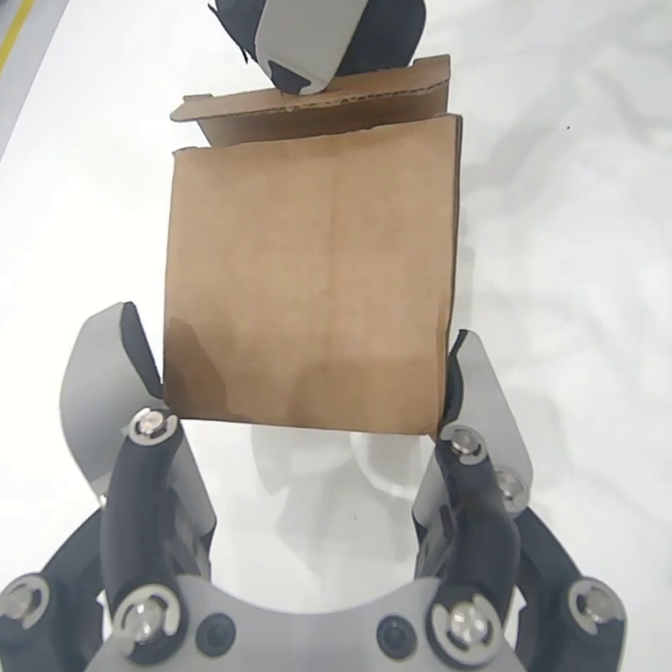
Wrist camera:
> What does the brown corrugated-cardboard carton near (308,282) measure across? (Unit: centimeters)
About 8.2 centimeters.
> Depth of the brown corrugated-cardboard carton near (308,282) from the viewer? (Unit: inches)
About 4.4 inches.
